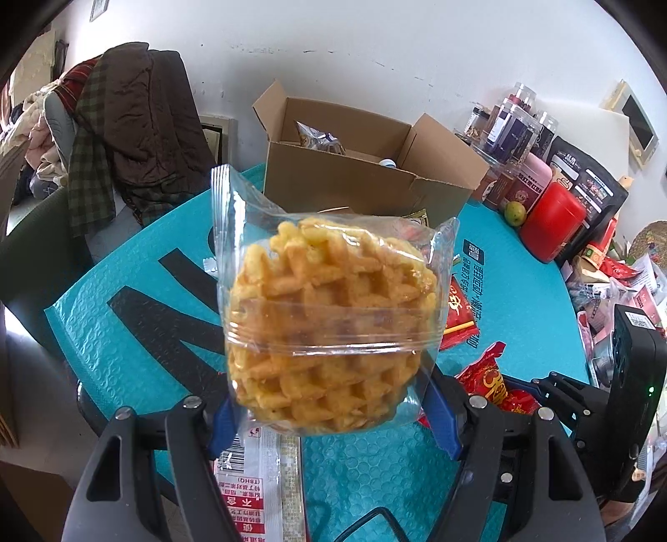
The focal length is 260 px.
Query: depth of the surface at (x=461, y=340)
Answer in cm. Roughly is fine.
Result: 21 centimetres
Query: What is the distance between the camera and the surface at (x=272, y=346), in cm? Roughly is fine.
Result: 7 centimetres
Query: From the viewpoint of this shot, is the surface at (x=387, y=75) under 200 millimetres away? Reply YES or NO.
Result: NO
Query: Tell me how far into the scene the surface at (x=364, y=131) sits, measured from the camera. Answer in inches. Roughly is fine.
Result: 16 inches
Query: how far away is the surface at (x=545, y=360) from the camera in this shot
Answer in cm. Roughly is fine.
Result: 23 centimetres
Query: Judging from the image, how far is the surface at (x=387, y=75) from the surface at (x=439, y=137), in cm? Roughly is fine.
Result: 33 centimetres
